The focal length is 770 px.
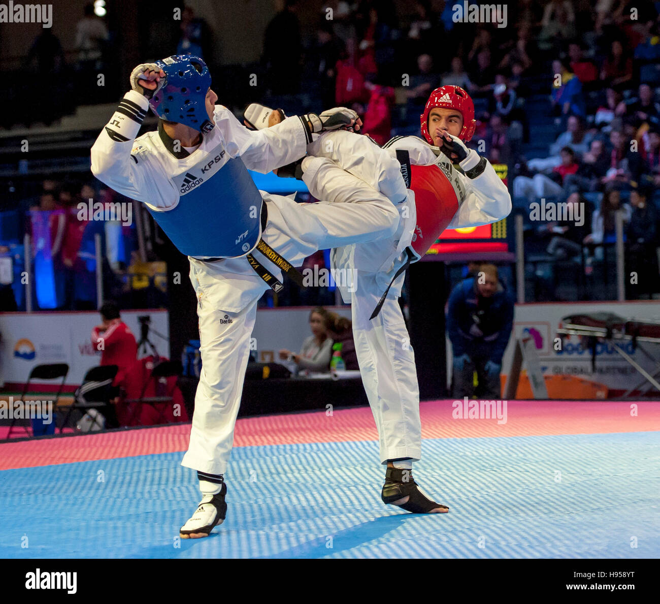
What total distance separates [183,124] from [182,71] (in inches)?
6.7

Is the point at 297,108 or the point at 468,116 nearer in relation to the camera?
the point at 468,116

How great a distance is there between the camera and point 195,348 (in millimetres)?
6727

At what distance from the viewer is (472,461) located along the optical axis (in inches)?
161

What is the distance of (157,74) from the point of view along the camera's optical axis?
8.13 feet

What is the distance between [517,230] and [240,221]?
5.54 metres

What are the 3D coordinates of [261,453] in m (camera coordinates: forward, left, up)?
(4.57, 0.40, -0.89)

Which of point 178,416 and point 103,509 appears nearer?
point 103,509

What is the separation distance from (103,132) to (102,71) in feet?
33.3

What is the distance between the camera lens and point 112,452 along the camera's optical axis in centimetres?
472

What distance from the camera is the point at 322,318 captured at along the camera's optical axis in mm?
7047

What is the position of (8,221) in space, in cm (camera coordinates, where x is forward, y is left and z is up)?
(1012, 420, 105)

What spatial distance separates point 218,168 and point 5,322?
22.8 feet

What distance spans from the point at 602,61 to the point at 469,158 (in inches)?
325

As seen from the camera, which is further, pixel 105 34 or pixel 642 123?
pixel 105 34

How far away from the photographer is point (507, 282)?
299 inches

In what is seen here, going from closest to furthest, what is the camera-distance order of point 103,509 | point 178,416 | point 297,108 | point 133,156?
point 133,156, point 103,509, point 178,416, point 297,108

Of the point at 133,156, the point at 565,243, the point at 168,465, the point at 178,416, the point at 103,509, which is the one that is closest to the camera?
the point at 133,156

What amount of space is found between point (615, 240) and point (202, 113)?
22.6 feet

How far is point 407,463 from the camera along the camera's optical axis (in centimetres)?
309

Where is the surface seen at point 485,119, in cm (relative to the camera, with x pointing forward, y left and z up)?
(998, -200, 236)

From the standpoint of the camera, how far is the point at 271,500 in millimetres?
3301

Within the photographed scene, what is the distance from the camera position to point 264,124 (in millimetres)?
3176
